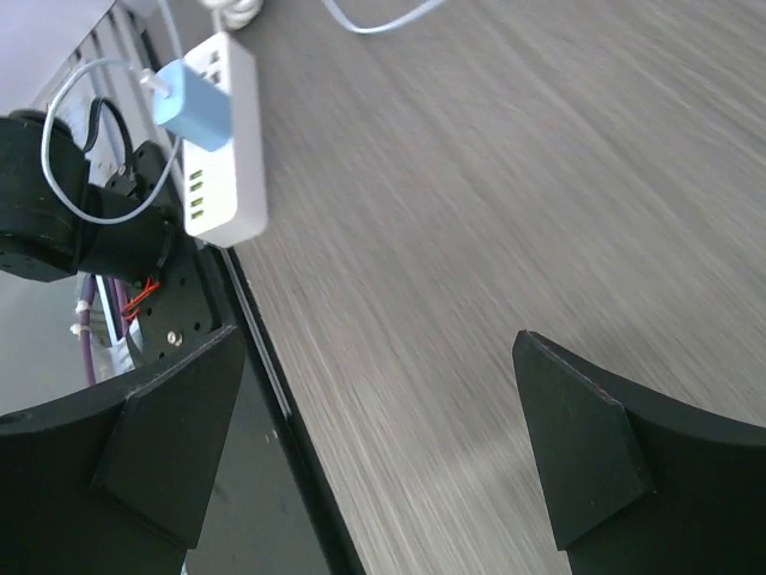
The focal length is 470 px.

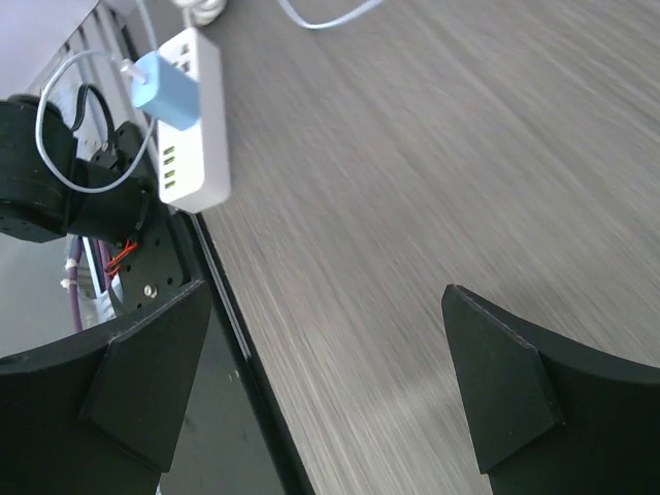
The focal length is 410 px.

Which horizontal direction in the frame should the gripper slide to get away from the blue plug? Right
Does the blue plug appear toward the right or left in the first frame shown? Left
